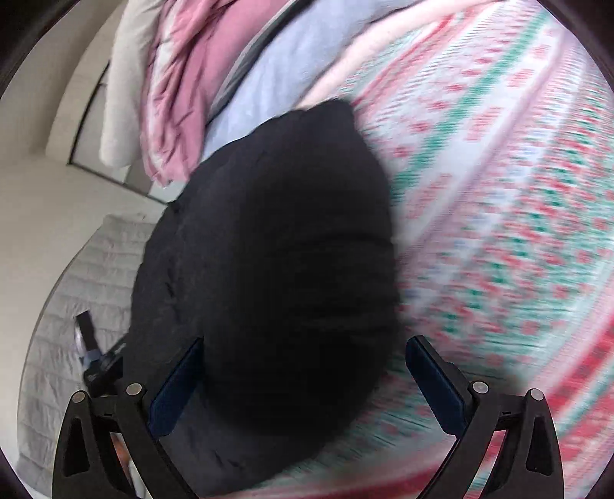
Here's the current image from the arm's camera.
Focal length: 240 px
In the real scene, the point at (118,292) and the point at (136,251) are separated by 358 millimetres, point to point.
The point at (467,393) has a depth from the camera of 61 millimetres.
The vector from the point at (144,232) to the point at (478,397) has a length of 1784 millimetres.
